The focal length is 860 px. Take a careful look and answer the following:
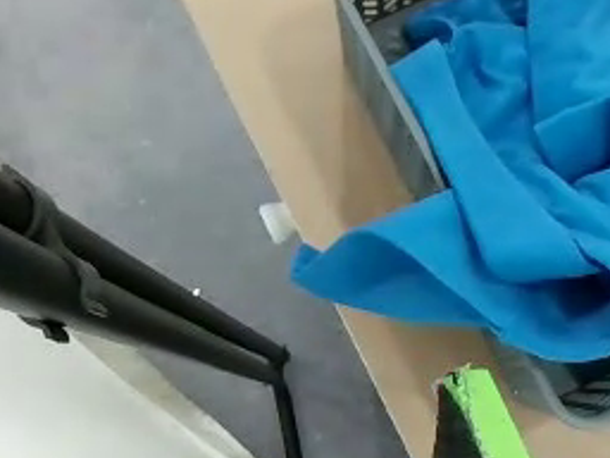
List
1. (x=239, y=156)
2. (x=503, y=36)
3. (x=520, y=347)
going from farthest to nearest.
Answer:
(x=239, y=156), (x=503, y=36), (x=520, y=347)

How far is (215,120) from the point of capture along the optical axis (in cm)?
150.9

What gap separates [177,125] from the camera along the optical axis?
1509mm

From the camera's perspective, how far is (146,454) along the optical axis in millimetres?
1067

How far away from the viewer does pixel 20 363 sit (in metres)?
1.032

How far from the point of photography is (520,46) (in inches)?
20.25

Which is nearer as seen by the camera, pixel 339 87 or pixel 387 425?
pixel 339 87

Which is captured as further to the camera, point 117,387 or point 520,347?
point 117,387

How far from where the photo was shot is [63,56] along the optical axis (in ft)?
5.091

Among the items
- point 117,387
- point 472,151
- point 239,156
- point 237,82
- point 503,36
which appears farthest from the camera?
point 239,156

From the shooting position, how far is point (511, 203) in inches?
16.07

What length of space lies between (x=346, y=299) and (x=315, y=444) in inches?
39.36

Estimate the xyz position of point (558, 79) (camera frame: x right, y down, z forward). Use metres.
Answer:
(0.148, -0.084, 0.483)

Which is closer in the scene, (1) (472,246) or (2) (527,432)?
(1) (472,246)

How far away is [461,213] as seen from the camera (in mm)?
411

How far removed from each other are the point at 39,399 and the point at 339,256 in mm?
658

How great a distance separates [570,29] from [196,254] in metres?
1.039

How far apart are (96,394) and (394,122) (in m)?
0.821

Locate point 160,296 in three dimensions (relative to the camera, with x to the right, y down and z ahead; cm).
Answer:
(-9.0, 4.3, 54.0)

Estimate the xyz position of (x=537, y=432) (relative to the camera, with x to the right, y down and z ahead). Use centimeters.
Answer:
(14.7, 13.0, 52.6)

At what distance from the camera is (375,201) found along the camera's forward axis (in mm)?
555

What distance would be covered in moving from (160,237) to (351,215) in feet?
3.143

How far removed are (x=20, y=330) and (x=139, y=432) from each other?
22.7 centimetres
